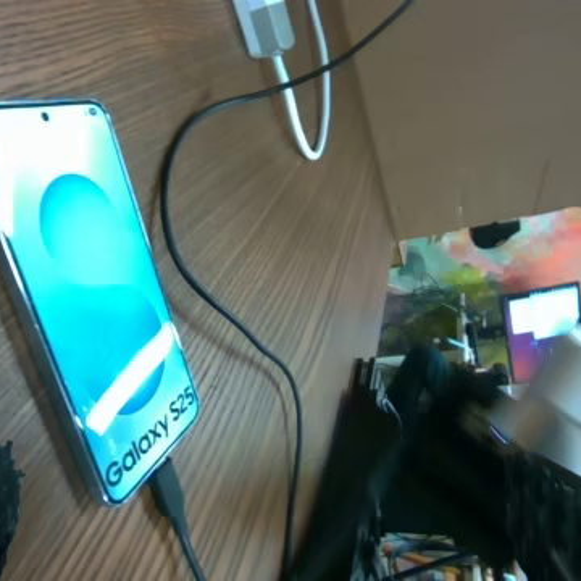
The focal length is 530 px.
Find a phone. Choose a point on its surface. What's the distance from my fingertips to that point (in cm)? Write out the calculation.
Where the fingertips would meet: pixel (266, 477), depth ≈ 9.5 cm
Phone: pixel (36, 150), depth ≈ 17.6 cm
Forward = object depth − fingertip depth = 17.6 − 9.5 = 8.1 cm
Right of the fingertips ≈ -7.9 cm
Down from the fingertips ≈ -8.2 cm
Straight-line distance = √(forward² + right² + down²) = √(8.1² + (-7.9)² + (-8.2)²) = 14.0 cm
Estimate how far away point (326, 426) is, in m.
0.435
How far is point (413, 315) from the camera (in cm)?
233.3
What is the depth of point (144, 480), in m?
0.204
